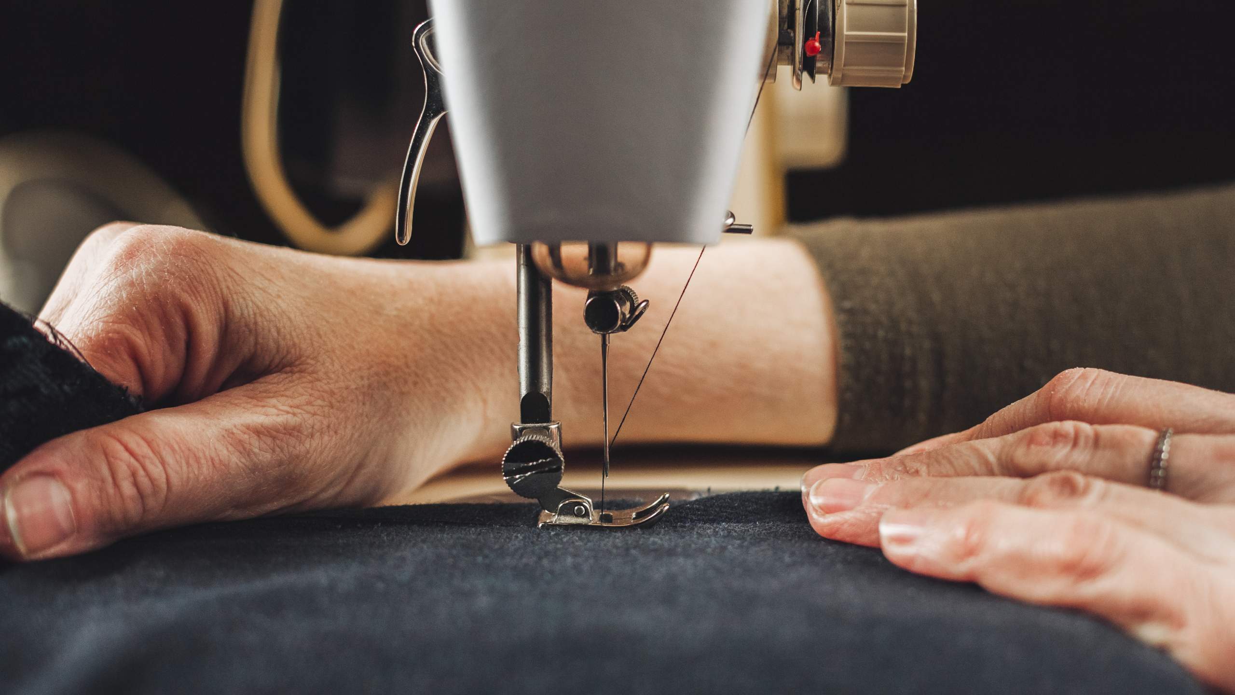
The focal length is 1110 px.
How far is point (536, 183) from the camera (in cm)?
16.1
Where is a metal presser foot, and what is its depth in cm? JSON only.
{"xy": [546, 479], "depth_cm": 20.0}
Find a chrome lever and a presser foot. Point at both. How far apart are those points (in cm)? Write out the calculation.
Chrome lever: pixel (421, 130), depth ≈ 18.8 cm
Presser foot: pixel (605, 518), depth ≈ 20.4 cm
Offset across the image ≈ 7.5 cm
Depth offset = 20.4 − 18.8 = 1.6 cm
Total distance = √(offset across the image² + depth offset²) = √(7.5² + 1.6²) = 7.7 cm
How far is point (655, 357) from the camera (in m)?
0.298
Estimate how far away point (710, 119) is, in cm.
16.4
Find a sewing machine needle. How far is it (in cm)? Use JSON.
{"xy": [604, 410], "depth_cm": 19.9}
